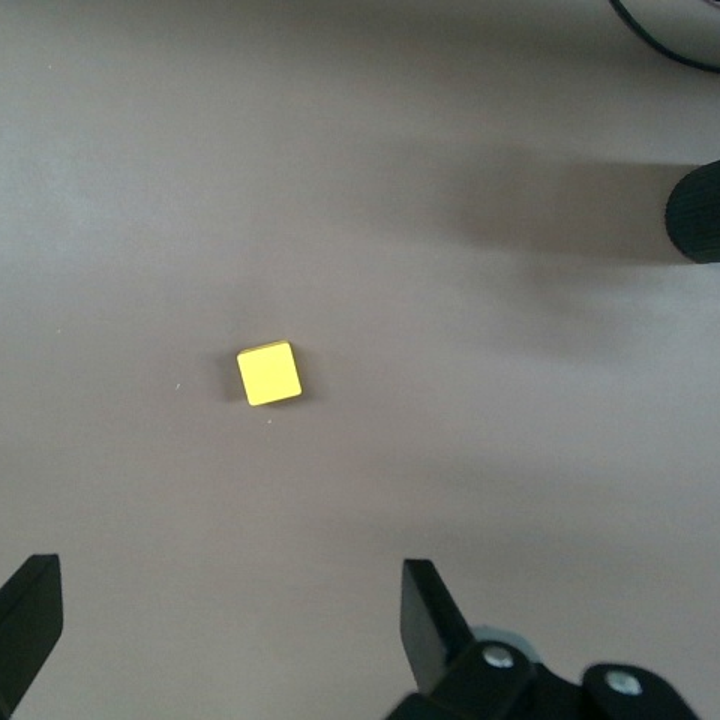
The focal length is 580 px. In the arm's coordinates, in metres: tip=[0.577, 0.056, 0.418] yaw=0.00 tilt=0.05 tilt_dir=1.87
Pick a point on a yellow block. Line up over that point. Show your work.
Yellow block: pixel (269, 374)
Going straight down, the gripper lands at: (265, 400)
Error right in the picture ≈ 0.004 m
Error up in the picture ≈ 0.023 m
Picture right, in the arm's axes = (cos(yaw), sin(yaw)) = (cos(0.00), sin(0.00)) = (1.000, 0.000)
Picture up, in the arm's axes = (-sin(yaw), cos(yaw)) = (0.000, 1.000)
Move = error right * picture right + error up * picture up = 0.004 * (1.000, 0.000) + 0.023 * (0.000, 1.000) = (0.004, 0.023) m
Target = tip + move = (0.577, 0.056) + (0.004, 0.023) = (0.581, 0.079) m
Length of the move = sqrt(0.004^2 + 0.023^2) = 0.023 m
Lined up to begin with (within 0.02 m)? 0.023 >= 0.02, so no
